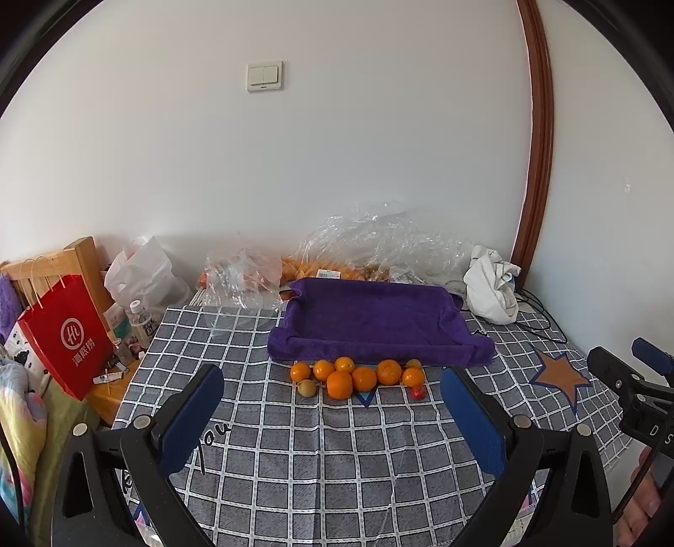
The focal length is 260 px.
Along the optical axis, the purple towel-lined tray at (375, 320) lies beyond the checked tablecloth at (337, 455) by 23.6 centimetres.
As the crow flies, the checked tablecloth at (337, 455) to the small red fruit at (417, 392) is 15.3 centimetres.
Straight-line distance, the white cloth at (493, 286) to the purple towel-lined tray at (375, 320): 28.8 centimetres.
